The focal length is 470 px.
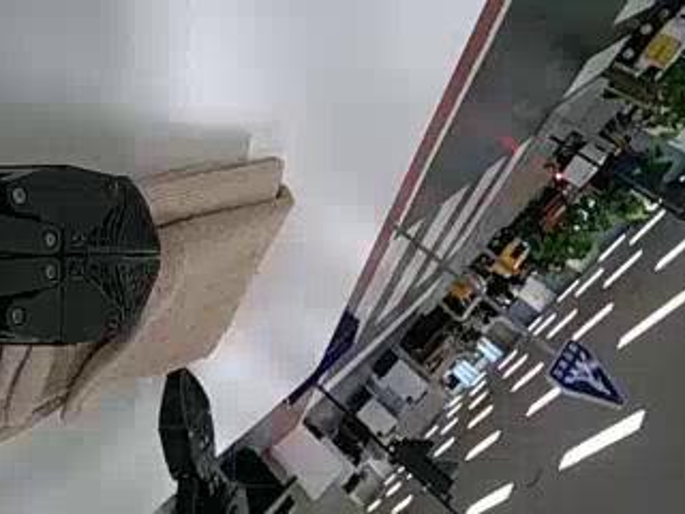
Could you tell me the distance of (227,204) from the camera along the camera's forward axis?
30.9cm

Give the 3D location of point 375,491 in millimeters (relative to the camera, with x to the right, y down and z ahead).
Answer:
(547, 3953, 7834)

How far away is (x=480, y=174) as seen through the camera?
16.269 feet

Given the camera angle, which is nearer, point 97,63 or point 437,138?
point 97,63

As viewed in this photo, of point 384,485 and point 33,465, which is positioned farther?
point 384,485

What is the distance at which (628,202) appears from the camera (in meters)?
9.31

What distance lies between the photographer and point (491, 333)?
9.46 metres

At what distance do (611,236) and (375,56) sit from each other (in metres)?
10.87

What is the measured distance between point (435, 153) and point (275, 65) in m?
3.16

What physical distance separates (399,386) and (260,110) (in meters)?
8.65

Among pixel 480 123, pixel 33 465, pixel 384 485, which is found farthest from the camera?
pixel 384 485

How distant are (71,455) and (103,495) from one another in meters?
0.16

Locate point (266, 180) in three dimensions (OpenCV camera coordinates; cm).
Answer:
(-5.4, -5.4, 32.5)

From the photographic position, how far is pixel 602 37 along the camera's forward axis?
17.452ft

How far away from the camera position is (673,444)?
12.767 ft

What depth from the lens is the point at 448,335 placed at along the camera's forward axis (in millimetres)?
9299

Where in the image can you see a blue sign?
(585, 373)

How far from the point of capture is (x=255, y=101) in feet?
0.95
